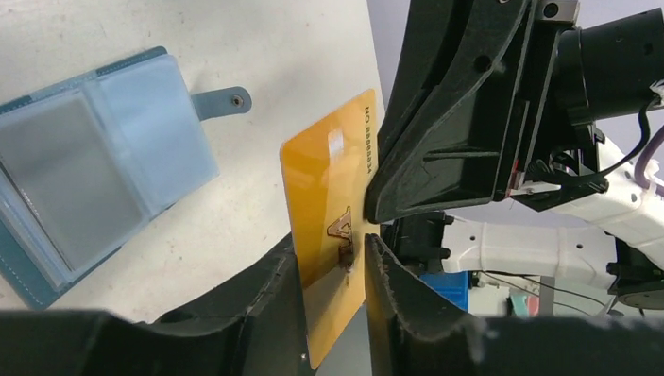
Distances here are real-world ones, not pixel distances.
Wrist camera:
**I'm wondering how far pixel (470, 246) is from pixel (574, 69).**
It comes to 308 millimeters.

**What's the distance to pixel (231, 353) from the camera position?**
About 57 millimeters.

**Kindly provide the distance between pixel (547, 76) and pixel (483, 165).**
Looks like 52 millimeters.

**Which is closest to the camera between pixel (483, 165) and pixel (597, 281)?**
Pixel (483, 165) is closer.

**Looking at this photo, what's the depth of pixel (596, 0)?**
About 562 millimeters.

